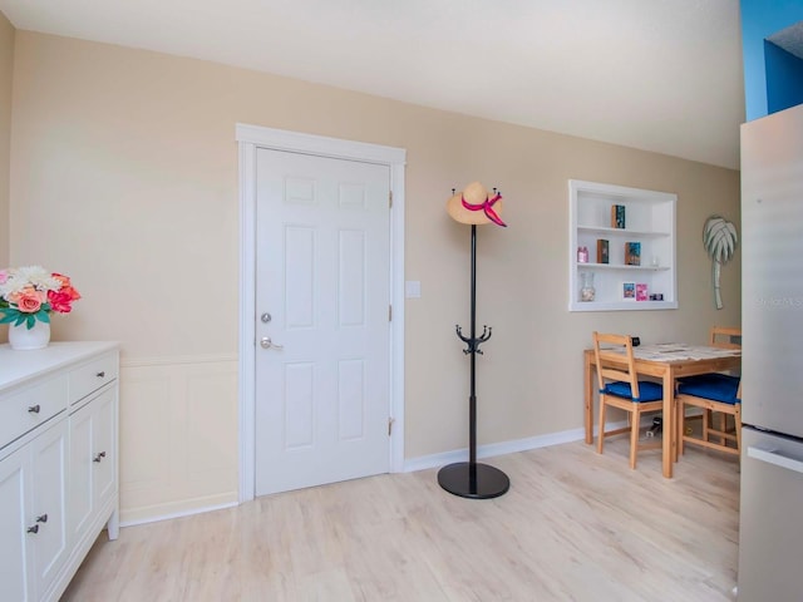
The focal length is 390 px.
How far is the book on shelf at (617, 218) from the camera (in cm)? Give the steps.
Opposite edges: (618, 203), (618, 229)
True size ~ 22.4 cm
Apparent size = 229 - 203 = 26 px
Distance from the camera = focal length * true size / apparent size = 390 * 22.4 / 26 = 336.0 cm
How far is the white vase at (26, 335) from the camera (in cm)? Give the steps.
Opposite edges: (8, 338), (50, 333)
True size ~ 17.4 cm
Apparent size = sqrt((50 - 8)**2 + (338 - 333)**2) = 42 px
Distance from the camera = focal length * true size / apparent size = 390 * 17.4 / 42 = 161.6 cm
